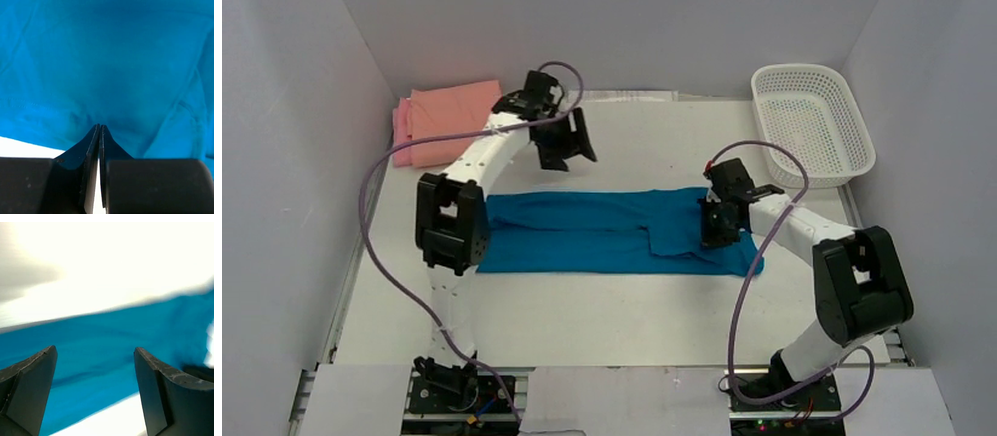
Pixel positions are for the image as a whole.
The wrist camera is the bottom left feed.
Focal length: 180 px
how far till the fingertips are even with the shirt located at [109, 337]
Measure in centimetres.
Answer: 8.4 centimetres
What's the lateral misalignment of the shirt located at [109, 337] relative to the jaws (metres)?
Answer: right: 0.017 metres
